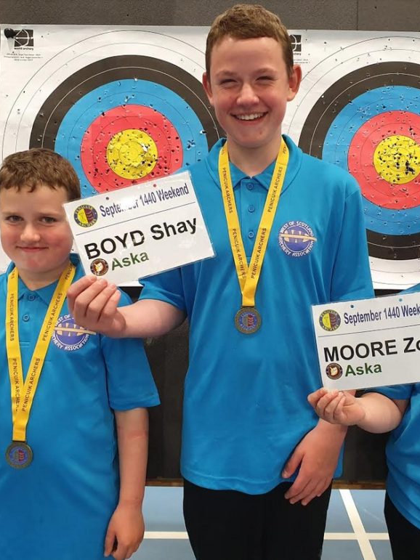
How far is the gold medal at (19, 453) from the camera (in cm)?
117.4
